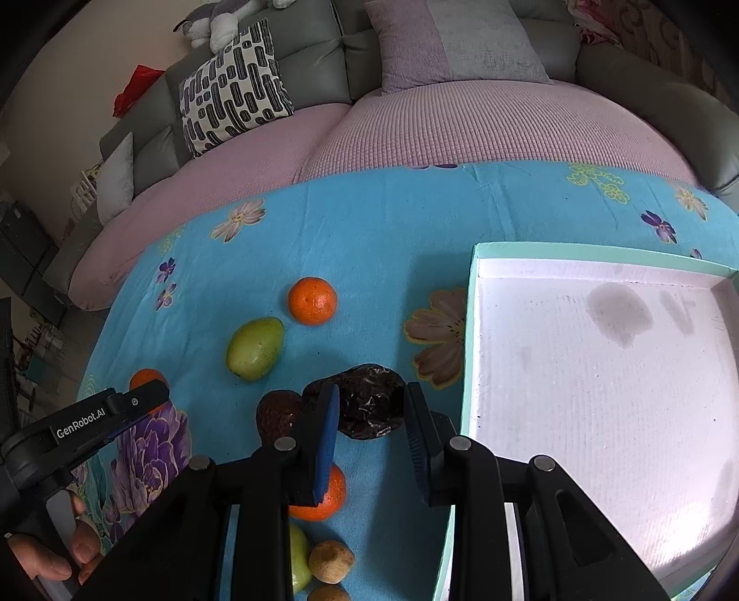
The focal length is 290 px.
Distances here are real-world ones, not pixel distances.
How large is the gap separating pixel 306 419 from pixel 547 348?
5.52 inches

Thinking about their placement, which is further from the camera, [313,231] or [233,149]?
[233,149]

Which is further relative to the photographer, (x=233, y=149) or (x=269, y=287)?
(x=233, y=149)

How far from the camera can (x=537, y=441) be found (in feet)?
0.395

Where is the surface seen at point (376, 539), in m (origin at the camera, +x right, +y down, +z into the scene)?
(0.004, 0.119, 0.119)

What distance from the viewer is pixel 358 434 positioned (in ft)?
0.390

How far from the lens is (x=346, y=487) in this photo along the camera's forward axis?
0.454ft

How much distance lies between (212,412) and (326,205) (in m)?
0.227

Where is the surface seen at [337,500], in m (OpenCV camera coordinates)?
(-0.016, 0.093, 0.122)

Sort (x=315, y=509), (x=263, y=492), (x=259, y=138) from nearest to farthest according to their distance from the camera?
(x=263, y=492) < (x=315, y=509) < (x=259, y=138)

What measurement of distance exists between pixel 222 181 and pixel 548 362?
0.595 m

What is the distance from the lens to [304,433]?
0.267 feet

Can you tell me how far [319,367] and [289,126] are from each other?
63.6 cm

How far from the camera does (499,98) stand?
33.9 centimetres

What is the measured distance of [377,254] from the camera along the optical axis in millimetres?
225

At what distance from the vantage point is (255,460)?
67 millimetres

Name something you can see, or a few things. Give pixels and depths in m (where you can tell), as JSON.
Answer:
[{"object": "green mango", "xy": [255, 347], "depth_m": 0.181}, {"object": "dark wrinkled fruit", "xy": [369, 407], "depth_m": 0.115}, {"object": "green fruit", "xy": [298, 561]}, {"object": "pink sofa", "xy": [462, 124], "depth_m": 0.315}, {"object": "small orange", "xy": [311, 301], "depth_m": 0.192}, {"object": "mint-edged white tray", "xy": [469, 351], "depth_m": 0.132}]

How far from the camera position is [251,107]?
569 mm
